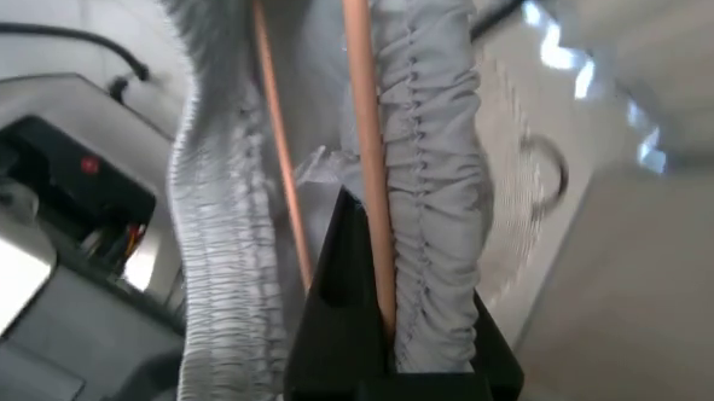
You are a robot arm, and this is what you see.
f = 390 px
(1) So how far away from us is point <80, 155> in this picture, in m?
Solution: 0.704 meters, roughly.
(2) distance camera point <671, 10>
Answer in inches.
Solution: About 43.7 inches.
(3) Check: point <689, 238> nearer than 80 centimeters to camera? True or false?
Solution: false
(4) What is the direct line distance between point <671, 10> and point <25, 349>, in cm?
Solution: I get 152.0 centimeters.
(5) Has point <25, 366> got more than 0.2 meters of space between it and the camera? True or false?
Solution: true
